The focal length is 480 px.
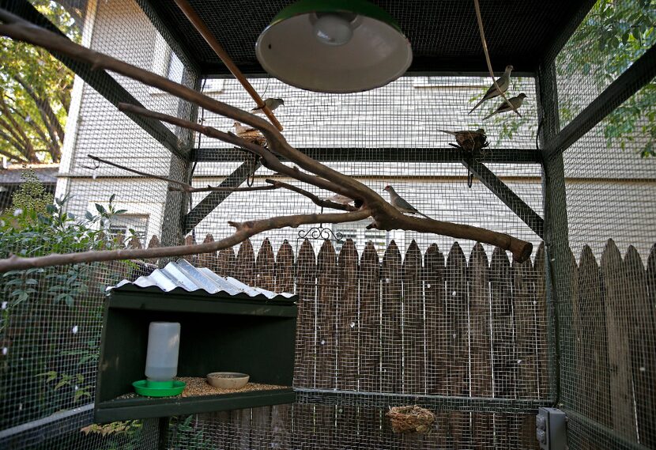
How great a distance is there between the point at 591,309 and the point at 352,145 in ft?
5.63

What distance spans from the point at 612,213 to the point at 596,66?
672 millimetres

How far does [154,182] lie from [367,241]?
1.22 m

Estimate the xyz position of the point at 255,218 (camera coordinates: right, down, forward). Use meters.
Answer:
(-0.43, -0.04, 2.88)

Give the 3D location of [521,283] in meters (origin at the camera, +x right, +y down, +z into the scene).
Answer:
(1.04, 0.32, 2.59)

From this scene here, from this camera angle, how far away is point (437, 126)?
294 centimetres

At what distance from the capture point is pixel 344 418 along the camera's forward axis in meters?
2.62

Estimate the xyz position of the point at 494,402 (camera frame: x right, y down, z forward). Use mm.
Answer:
(846, 904, 2441)

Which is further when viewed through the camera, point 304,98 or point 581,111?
point 304,98

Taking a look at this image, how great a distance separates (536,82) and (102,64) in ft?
8.23

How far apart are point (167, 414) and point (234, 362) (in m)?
0.59

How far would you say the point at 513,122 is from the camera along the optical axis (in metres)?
2.93

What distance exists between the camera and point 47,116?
93.4 inches

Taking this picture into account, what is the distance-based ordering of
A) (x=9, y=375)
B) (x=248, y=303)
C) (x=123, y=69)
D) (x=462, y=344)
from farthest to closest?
(x=462, y=344)
(x=248, y=303)
(x=9, y=375)
(x=123, y=69)

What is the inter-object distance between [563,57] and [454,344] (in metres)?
1.60

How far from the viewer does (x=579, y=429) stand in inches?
84.0

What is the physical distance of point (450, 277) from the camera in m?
2.65

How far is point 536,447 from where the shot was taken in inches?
94.9

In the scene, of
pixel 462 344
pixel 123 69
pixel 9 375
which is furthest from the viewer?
pixel 462 344

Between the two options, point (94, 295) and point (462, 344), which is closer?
point (94, 295)

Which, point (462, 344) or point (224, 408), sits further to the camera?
point (462, 344)

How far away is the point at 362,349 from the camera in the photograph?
104 inches

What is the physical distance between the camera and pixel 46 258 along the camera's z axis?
99 centimetres
